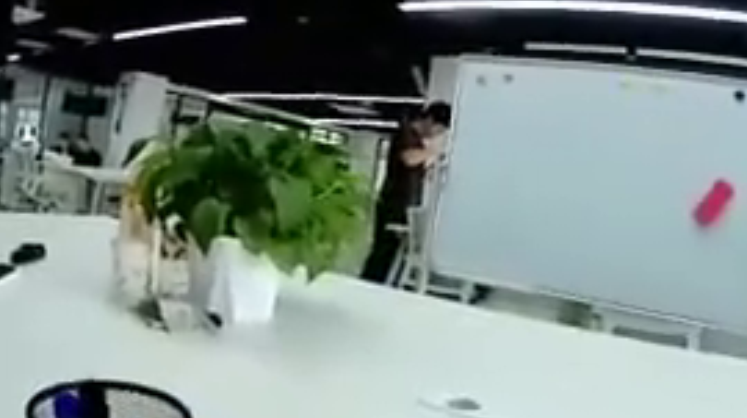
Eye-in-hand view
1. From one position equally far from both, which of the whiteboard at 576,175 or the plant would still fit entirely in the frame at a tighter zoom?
The plant.
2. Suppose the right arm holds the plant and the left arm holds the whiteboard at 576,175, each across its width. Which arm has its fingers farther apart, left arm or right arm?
Left arm.
